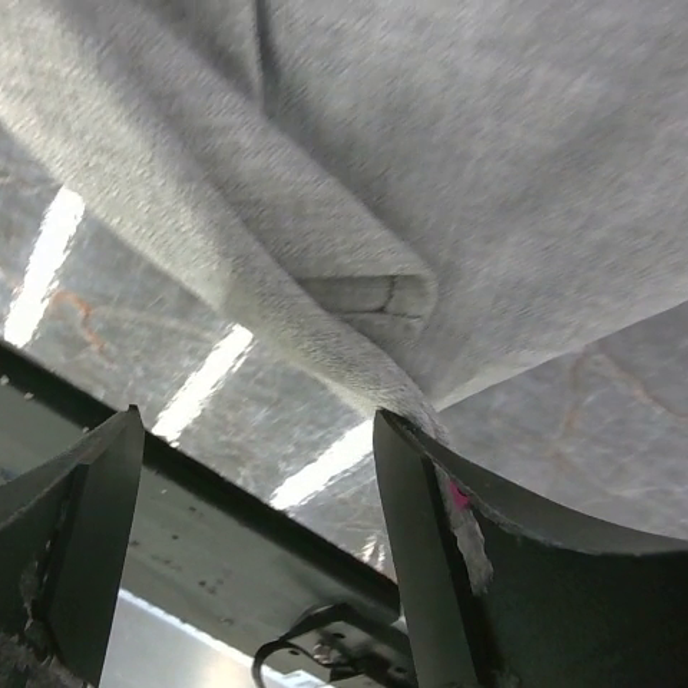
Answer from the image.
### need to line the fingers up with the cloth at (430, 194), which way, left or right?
Relative to my fingers, the cloth is on my right.

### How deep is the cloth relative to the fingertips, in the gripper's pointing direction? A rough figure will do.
Depth-wise, along the approach, the cloth lies in front of the fingers by 29 mm.

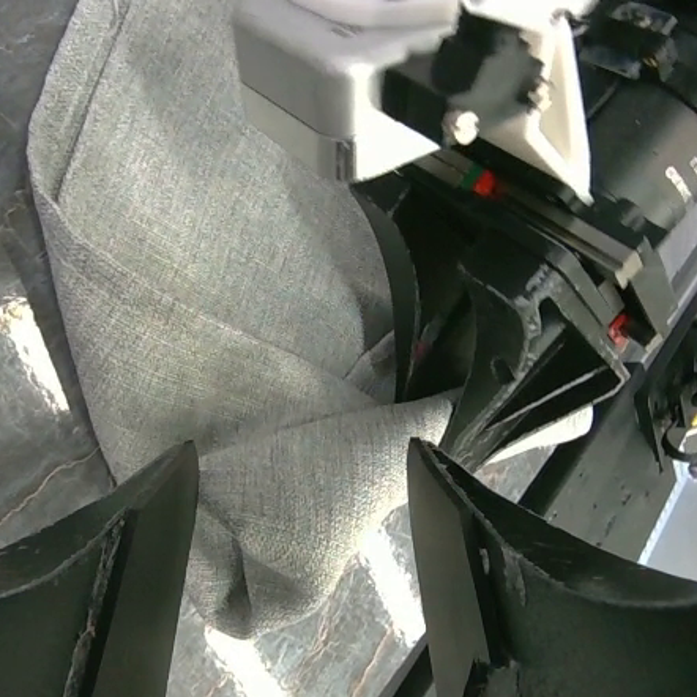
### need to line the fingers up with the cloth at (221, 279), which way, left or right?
Relative to my fingers, the cloth at (221, 279) is on my left.

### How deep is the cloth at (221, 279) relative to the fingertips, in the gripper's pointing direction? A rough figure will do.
Depth-wise, along the approach, the cloth at (221, 279) lies in front of the fingers by 70 mm.

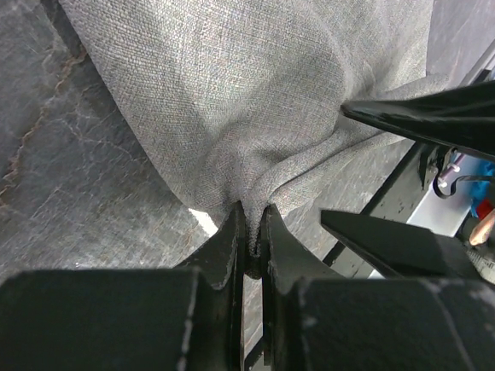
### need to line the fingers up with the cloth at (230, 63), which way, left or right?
Relative to my fingers, the cloth at (230, 63) is on my left.

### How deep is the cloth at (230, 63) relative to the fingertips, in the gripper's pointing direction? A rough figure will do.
Depth-wise, along the approach, the cloth at (230, 63) lies in front of the fingers by 41 mm.

